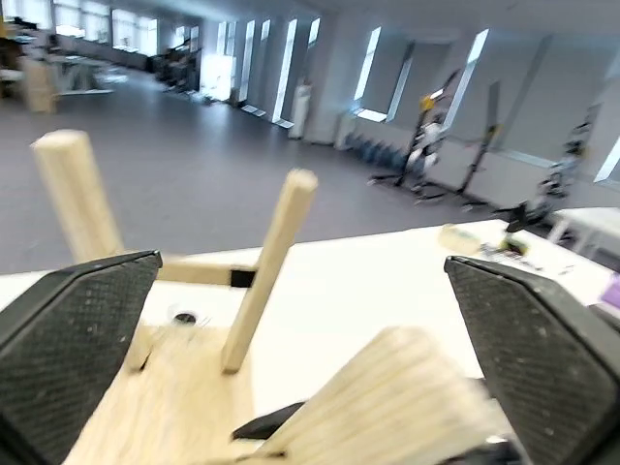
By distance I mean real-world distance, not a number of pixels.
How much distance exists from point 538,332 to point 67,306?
0.314 feet

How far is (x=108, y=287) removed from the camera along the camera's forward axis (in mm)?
74

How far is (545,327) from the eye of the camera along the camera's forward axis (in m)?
0.057

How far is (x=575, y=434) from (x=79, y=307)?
98mm

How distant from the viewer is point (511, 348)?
0.216ft

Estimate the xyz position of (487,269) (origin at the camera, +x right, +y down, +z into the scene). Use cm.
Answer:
(4.8, 0.6, 8.0)

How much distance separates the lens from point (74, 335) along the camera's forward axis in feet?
0.204

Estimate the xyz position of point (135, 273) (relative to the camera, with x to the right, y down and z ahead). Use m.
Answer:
(-0.051, 0.007, 0.085)

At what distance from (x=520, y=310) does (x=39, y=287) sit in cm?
10.3

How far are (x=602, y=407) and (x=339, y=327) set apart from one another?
0.409 metres

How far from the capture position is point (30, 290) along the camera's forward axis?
0.061m

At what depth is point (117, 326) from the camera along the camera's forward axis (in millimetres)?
77

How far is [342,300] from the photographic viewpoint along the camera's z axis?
1.657 ft

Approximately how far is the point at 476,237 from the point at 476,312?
0.895 m

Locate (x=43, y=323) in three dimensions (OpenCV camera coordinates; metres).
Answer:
(-0.050, 0.014, 0.054)

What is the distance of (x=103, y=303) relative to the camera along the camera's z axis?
0.235 ft

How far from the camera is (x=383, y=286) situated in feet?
1.903
